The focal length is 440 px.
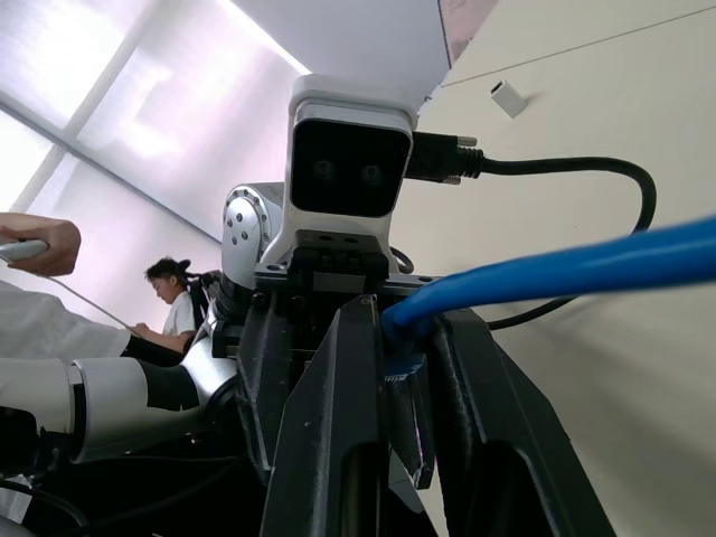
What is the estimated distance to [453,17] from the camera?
888mm

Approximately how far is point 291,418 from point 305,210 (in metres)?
0.11

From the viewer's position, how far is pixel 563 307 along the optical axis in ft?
0.84

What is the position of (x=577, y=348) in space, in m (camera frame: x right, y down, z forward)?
(0.120, 0.043, 0.235)

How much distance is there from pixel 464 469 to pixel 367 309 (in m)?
0.03

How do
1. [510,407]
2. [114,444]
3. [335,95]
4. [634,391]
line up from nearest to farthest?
[510,407]
[335,95]
[634,391]
[114,444]

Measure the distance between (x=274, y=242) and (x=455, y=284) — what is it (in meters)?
0.12

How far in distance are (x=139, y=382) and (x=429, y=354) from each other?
0.885 ft

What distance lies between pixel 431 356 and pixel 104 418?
0.27m

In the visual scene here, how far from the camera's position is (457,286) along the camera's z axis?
0.07 metres

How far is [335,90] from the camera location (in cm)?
13.8

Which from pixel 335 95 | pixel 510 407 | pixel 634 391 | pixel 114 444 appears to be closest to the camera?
pixel 510 407

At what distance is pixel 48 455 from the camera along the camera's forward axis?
254 mm

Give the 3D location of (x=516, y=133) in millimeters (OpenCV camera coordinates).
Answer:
(148, -122, 400)

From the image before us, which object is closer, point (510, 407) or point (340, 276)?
point (510, 407)

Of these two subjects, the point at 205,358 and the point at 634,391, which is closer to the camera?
the point at 634,391

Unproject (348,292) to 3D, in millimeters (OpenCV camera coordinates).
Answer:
(-2, 9, 159)

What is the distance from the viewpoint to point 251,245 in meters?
0.25

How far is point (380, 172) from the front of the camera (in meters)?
0.15

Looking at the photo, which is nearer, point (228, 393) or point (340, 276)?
point (340, 276)

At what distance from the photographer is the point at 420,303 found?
0.07 m

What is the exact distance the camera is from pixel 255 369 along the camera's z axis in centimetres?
11.8

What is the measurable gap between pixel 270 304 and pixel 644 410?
0.17 metres
